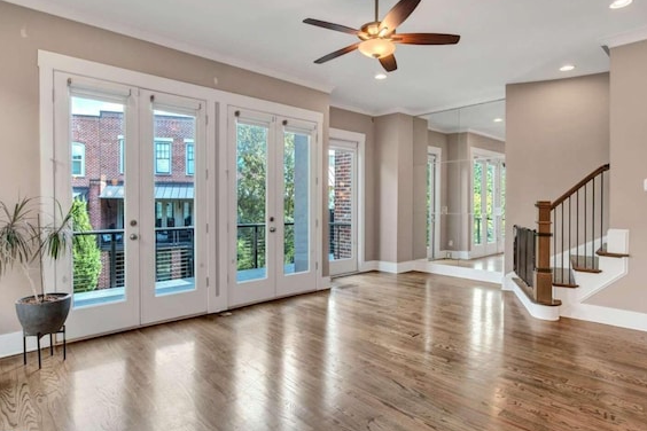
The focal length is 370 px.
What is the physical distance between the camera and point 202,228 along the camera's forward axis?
4.36m

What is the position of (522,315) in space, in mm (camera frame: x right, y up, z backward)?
(2375, -1198, -4421)

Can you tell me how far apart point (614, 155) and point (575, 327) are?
1.93m

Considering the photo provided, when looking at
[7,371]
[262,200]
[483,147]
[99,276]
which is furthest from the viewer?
[483,147]

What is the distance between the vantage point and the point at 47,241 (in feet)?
10.9

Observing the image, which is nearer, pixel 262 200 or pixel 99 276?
pixel 99 276

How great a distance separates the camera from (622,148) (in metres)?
3.98

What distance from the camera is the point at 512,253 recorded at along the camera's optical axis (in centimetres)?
571

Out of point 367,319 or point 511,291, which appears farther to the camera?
point 511,291

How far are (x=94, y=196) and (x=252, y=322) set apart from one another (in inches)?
81.8

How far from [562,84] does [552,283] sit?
2.87 m

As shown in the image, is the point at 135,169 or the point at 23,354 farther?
the point at 135,169

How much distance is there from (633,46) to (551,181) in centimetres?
192

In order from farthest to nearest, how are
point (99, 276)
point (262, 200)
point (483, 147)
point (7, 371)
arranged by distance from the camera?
point (483, 147) → point (262, 200) → point (99, 276) → point (7, 371)

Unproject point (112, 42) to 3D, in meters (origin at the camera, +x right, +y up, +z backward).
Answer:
(-2.13, 1.75, -3.71)

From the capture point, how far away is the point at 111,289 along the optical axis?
374cm

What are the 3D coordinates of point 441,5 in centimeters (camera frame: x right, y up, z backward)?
(106, 190, -331)

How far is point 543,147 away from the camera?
5347 mm

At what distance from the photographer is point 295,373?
289 centimetres

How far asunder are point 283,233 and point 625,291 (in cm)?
405

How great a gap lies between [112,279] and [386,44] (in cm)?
341

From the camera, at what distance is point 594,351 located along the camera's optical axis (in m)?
3.34

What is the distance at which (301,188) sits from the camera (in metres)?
5.46
